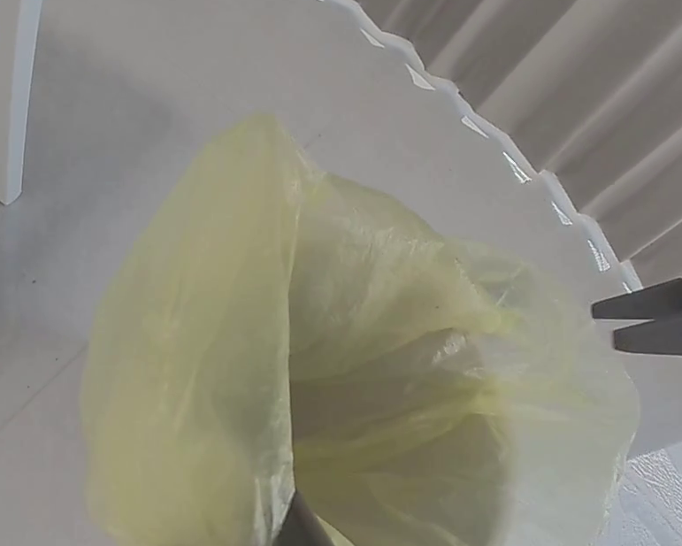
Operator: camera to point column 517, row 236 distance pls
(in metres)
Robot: The camera is 1.028 m from point column 517, row 236.
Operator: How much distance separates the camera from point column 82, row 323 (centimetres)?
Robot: Somewhere near 39.4 cm.
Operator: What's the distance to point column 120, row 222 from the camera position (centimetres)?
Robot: 47.3 cm from the camera.
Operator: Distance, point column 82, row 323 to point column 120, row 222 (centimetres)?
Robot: Estimated: 13.3 cm.
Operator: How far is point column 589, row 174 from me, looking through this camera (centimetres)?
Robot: About 126.1 cm from the camera.
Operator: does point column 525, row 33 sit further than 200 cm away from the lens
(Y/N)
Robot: N
